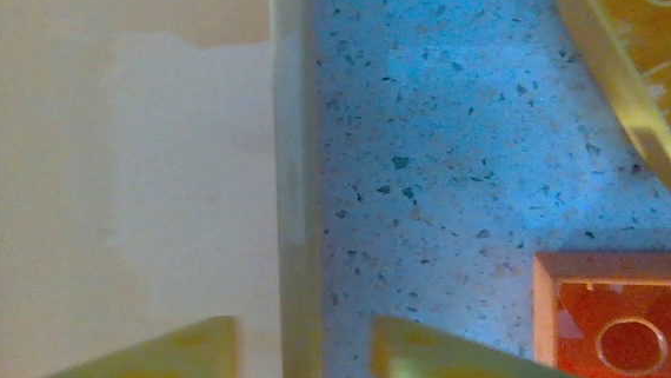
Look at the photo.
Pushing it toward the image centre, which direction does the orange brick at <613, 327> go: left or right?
Left
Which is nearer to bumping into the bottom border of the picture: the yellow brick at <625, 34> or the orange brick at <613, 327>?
The orange brick
